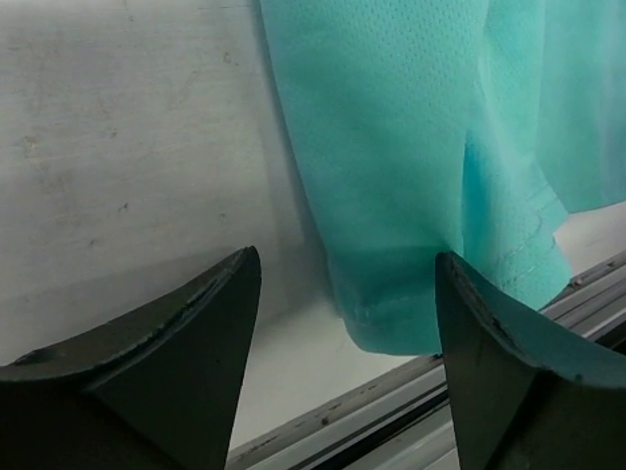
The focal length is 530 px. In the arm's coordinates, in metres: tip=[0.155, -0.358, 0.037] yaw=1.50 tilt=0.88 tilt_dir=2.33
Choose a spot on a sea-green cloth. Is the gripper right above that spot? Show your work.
Sea-green cloth: at (458, 19)
Where the gripper would land: (338, 253)
Error right in the picture ~ 0.023 m
Error up in the picture ~ 0.064 m
Picture right, in the arm's axes = (cos(yaw), sin(yaw)) = (cos(1.50), sin(1.50)) = (0.071, 0.997)
Picture up, in the arm's axes = (-sin(yaw), cos(yaw)) = (-0.997, 0.071)
Move = error right * picture right + error up * picture up = 0.023 * (0.071, 0.997) + 0.064 * (-0.997, 0.071) = (-0.062, 0.027) m
Target = tip + move = (0.155, -0.358) + (-0.062, 0.027) = (0.093, -0.331) m
Length of the move = sqrt((-0.062)**2 + 0.027**2) = 0.068 m
Lined up (within 0.02 m)? 0.068 >= 0.02, so no
